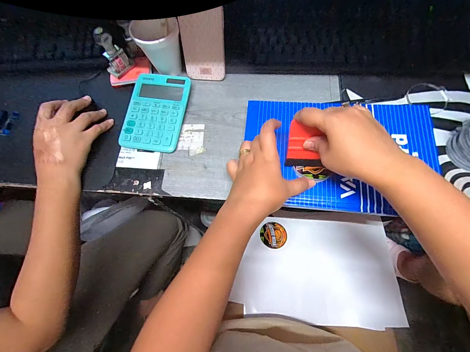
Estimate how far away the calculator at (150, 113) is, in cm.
41.4
